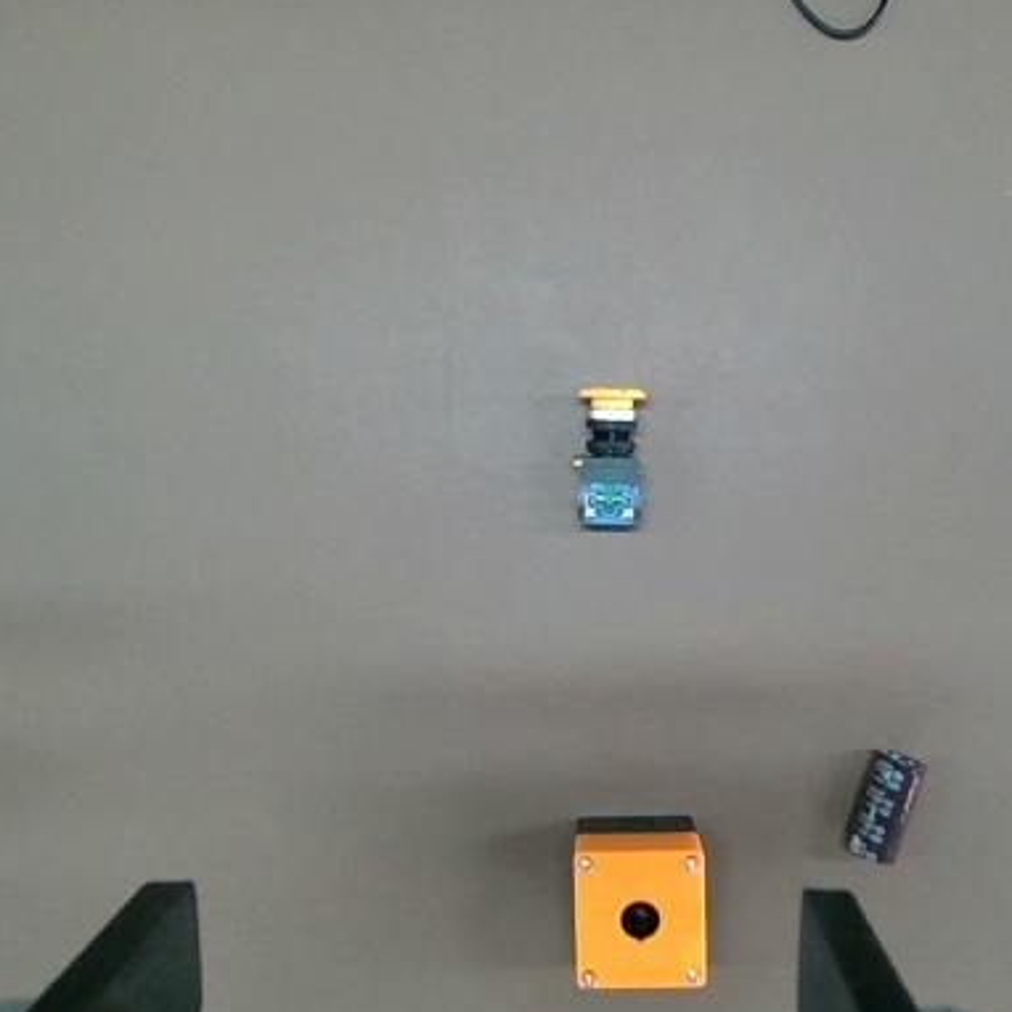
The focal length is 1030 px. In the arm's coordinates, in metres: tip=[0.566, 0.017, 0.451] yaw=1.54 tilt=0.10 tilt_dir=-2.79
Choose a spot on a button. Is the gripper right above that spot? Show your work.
Button: at (618, 456)
Where the gripper would land: (580, 623)
Error right in the image ≈ 0.024 m
Error up in the image ≈ 0.098 m
Image right, in the arm's axes = (cos(yaw), sin(yaw)) = (cos(1.54), sin(1.54)) = (0.031, 1.000)
Image up, in the arm's axes = (-sin(yaw), cos(yaw)) = (-1.000, 0.031)
Move = error right · image right + error up · image up = 0.024 · (0.031, 1.000) + 0.098 · (-1.000, 0.031) = (-0.097, 0.027) m
New position = tip + move = (0.566, 0.017) + (-0.097, 0.027) = (0.469, 0.044) m
Length of the move = √((-0.097)² + 0.027²) = 0.101 m
Lined up (within 0.02 m)? 0.101 ≥ 0.02, so no
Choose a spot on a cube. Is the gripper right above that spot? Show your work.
Cube: at (639, 904)
Where the gripper would land: (580, 623)
Error right in the image ≈ 0.034 m
Error up in the image ≈ -0.151 m
Image right, in the arm's axes = (cos(yaw), sin(yaw)) = (cos(1.54), sin(1.54)) = (0.031, 1.000)
Image up, in the arm's axes = (-sin(yaw), cos(yaw)) = (-1.000, 0.031)
Move = error right · image right + error up · image up = 0.034 · (0.031, 1.000) + (-0.151) · (-1.000, 0.031) = (0.152, 0.029) m
New position = tip + move = (0.566, 0.017) + (0.152, 0.029) = (0.718, 0.046) m
Length of the move = √(0.152² + 0.029²) = 0.155 m
Lined up (within 0.02 m)? 0.155 ≥ 0.02, so no
